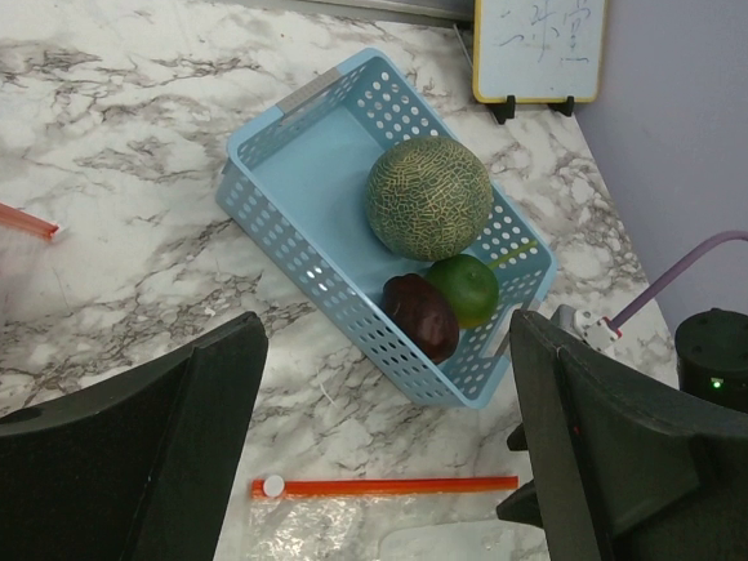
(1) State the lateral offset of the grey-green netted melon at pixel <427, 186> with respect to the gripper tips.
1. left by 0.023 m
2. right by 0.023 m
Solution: 2.
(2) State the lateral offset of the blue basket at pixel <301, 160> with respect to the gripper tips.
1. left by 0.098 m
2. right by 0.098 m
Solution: 1.
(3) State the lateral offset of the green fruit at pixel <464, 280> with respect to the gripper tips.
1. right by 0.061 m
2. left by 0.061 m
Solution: 1.
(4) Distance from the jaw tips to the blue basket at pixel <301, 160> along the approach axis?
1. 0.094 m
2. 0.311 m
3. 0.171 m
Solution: 2.
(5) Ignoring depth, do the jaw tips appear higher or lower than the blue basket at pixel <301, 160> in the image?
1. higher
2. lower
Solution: 2.
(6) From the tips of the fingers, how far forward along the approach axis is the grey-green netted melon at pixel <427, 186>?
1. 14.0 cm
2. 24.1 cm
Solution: 2.
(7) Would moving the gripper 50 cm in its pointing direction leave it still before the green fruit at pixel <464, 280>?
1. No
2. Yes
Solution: 1.
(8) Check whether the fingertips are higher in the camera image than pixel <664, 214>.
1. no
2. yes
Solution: 1.
